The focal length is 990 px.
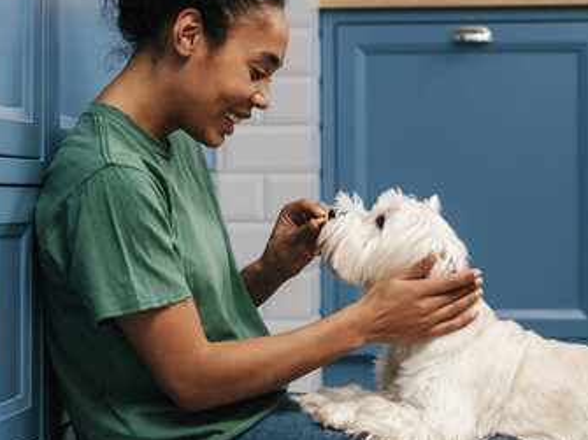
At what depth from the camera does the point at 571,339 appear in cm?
267

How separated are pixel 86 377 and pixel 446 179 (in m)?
1.49

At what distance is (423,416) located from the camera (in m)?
1.43

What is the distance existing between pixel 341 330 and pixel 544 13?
62.1 inches

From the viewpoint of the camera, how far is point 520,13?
2640 millimetres

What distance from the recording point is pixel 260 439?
1.41 metres

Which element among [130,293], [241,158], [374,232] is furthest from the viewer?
[241,158]

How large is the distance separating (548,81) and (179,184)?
4.82 feet

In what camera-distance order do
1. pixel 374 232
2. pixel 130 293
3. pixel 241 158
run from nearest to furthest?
pixel 130 293, pixel 374 232, pixel 241 158

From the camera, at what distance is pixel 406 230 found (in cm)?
145

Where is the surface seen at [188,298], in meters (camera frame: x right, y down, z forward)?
(-0.13, 0.10, 1.29)

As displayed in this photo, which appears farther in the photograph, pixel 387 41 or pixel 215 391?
pixel 387 41

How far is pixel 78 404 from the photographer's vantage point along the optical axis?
1431 millimetres

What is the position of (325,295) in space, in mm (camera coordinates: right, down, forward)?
(87, 205, 2704)

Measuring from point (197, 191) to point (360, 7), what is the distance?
1260 millimetres

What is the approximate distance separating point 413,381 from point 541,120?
1.38 meters

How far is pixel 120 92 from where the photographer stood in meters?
1.45

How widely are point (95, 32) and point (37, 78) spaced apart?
27 cm

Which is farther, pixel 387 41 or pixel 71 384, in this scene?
pixel 387 41

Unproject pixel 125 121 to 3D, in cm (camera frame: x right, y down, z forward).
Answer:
(-24, -14, 142)

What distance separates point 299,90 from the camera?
2.63 m

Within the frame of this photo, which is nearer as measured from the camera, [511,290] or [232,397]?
[232,397]

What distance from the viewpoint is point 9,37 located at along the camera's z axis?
4.56 feet
